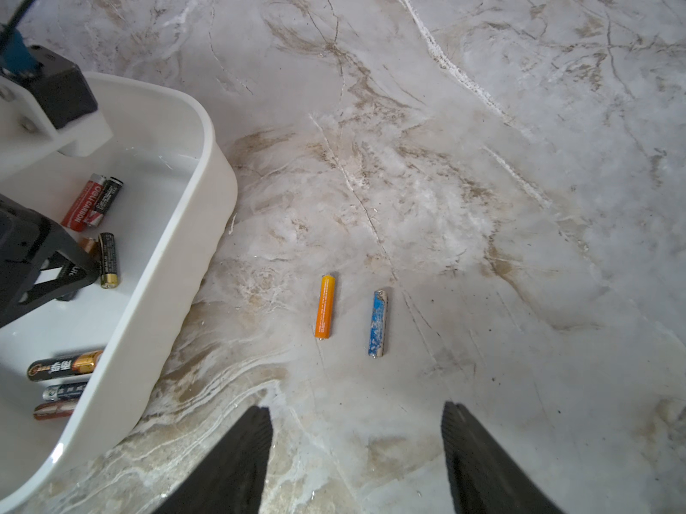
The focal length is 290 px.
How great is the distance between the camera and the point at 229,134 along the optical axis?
0.276 meters

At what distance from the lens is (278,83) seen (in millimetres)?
286

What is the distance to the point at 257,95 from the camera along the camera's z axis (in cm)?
28.5

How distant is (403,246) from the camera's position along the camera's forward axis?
0.224 meters

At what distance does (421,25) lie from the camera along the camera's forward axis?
28.7cm

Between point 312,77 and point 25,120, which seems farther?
point 312,77

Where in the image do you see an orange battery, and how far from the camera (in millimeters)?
[325,306], 209 millimeters

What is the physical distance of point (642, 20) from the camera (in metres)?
0.257

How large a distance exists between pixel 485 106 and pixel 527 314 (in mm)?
173

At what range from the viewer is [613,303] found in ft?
0.634

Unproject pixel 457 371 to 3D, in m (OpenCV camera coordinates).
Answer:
(0.079, 0.073, 0.194)

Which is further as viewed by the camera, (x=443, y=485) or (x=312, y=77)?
(x=312, y=77)

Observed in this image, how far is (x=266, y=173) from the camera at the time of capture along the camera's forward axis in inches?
10.16

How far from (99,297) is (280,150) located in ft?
0.602

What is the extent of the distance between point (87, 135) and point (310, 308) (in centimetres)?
17.7

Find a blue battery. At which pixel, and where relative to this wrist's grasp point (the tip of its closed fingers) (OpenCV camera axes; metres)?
(379, 322), offset (0.020, -0.007, 0.105)

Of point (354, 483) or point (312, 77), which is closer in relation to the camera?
point (354, 483)

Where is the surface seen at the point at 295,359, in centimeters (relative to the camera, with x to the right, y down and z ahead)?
(-3.4, 6.9, 21.0)

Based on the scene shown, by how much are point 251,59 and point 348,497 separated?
1.192 feet
